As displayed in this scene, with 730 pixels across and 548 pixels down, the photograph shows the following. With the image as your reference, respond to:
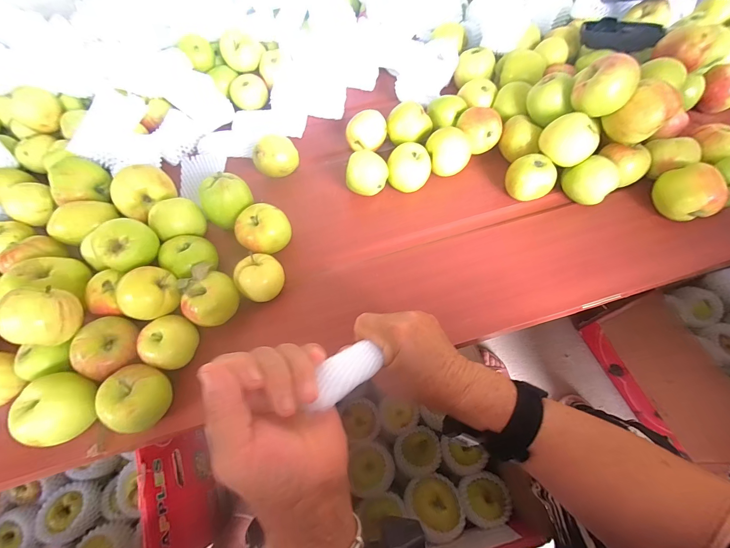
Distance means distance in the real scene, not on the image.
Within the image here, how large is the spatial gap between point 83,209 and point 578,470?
598mm

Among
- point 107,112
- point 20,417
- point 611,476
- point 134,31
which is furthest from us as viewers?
point 134,31

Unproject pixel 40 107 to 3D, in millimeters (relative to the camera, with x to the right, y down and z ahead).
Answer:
(-495, -254, 484)

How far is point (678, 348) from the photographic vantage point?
0.533m

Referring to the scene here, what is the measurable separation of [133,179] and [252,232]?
0.184m

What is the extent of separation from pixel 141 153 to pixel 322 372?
457 mm

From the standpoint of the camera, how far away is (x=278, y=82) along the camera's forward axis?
550 mm

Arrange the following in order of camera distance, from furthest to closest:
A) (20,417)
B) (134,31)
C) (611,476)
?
(134,31) > (20,417) > (611,476)

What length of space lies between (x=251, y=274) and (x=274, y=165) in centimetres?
18.9

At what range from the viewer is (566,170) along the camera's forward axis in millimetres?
432

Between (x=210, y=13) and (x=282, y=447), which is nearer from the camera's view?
(x=282, y=447)

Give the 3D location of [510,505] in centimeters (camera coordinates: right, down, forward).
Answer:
(22.6, 35.9, 49.2)

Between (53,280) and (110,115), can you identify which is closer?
(53,280)

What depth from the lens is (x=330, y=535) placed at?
188 mm

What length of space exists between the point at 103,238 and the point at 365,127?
0.356 metres

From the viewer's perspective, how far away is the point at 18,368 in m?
0.333

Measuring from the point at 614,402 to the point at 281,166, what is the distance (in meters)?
0.840

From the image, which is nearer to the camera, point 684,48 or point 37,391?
point 37,391

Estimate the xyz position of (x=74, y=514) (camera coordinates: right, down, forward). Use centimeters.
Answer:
(-47.2, 39.0, 51.4)

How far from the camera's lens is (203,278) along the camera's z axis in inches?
14.13

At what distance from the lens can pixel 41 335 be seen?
0.307m

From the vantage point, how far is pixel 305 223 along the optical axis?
1.526 ft

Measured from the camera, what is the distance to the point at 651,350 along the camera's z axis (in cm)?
56.4
